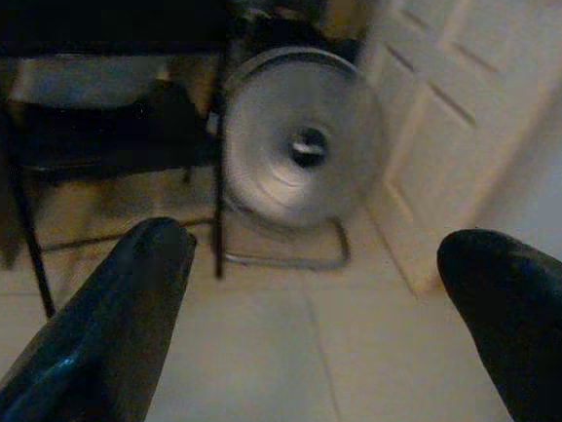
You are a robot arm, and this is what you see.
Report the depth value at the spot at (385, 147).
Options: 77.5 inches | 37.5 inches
37.5 inches
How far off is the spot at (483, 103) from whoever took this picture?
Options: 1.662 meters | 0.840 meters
0.840 meters
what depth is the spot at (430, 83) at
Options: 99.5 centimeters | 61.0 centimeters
99.5 centimeters
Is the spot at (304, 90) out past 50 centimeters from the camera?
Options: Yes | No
Yes
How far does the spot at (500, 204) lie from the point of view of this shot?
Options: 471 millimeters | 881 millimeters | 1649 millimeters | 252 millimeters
881 millimeters
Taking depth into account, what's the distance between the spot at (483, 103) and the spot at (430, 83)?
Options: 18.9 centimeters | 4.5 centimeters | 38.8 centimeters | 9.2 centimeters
18.9 centimeters
